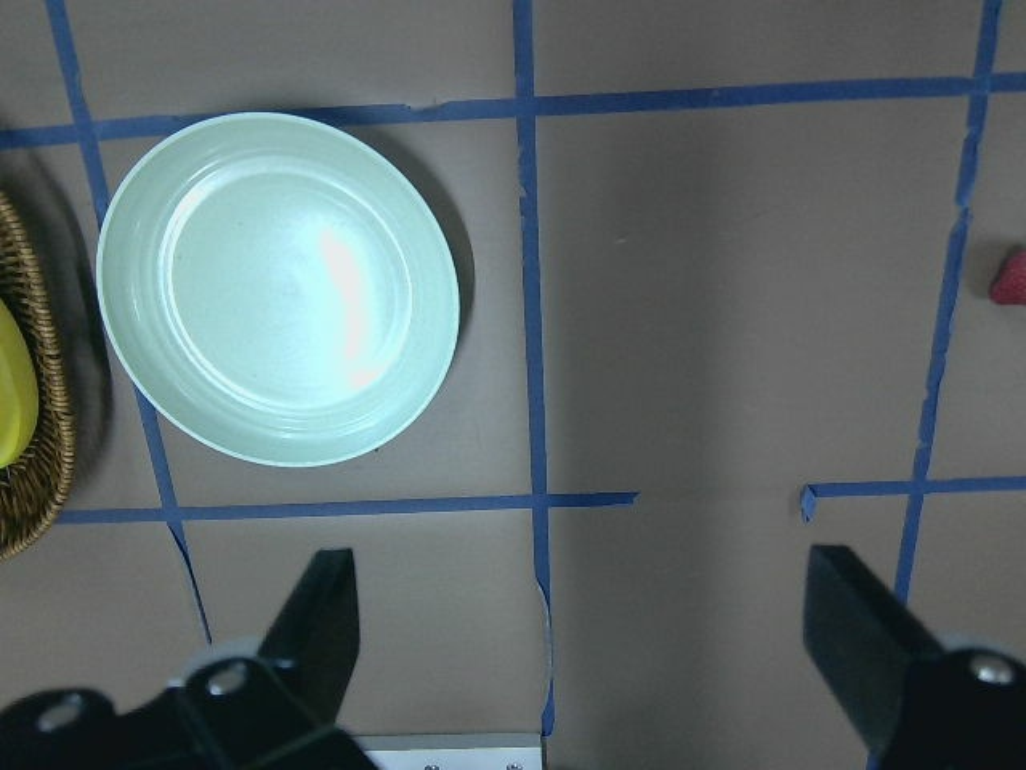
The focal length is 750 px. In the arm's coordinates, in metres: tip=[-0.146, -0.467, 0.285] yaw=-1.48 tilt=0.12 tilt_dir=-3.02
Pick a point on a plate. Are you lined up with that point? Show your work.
Plate: at (276, 276)
Spot straight below the gripper: (553, 289)
Offset right in the picture ~ -0.156 m
Offset up in the picture ~ 0.011 m
Picture right, in the arm's axes = (cos(yaw), sin(yaw)) = (cos(-1.48), sin(-1.48)) = (0.091, -0.996)
Picture up, in the arm's axes = (-sin(yaw), cos(yaw)) = (0.996, 0.091)
Move = offset right * picture right + offset up * picture up = -0.156 * (0.091, -0.996) + 0.011 * (0.996, 0.091) = (-0.003, 0.156) m
New position = tip + move = (-0.146, -0.467) + (-0.003, 0.156) = (-0.149, -0.311) m
Length of the move = sqrt((-0.003)**2 + 0.156**2) = 0.156 m
Lined up (within 0.02 m)? 0.156 >= 0.02, so no
